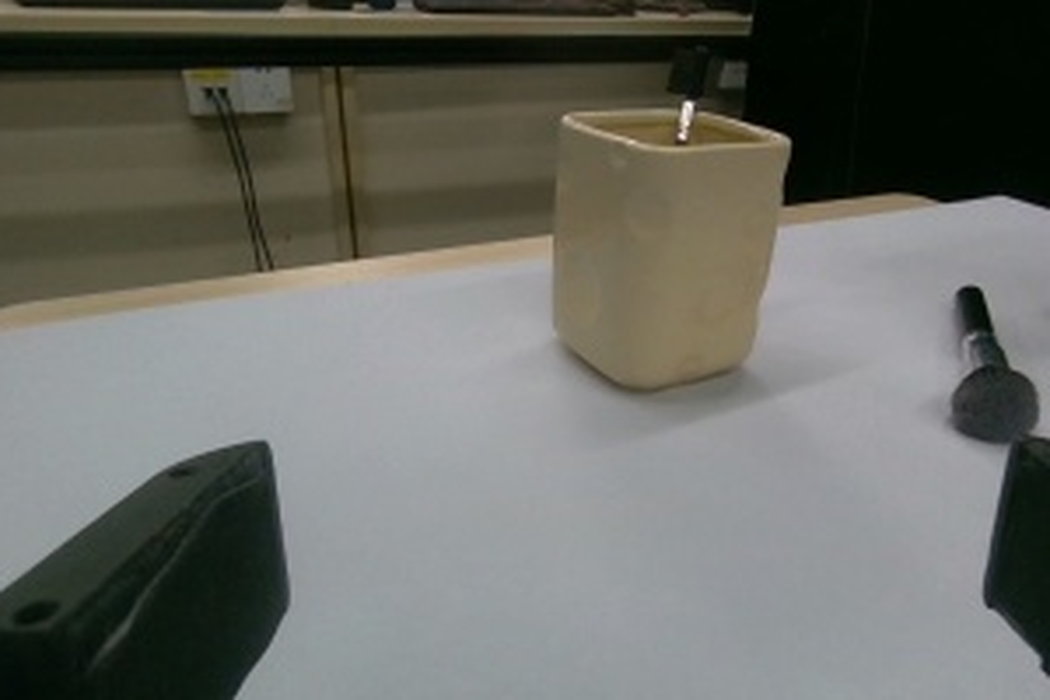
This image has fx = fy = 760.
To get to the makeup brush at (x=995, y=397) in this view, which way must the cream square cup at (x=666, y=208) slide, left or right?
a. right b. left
a

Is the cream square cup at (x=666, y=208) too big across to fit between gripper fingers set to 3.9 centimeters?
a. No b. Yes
b

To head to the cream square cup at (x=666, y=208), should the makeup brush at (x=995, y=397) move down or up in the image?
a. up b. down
a

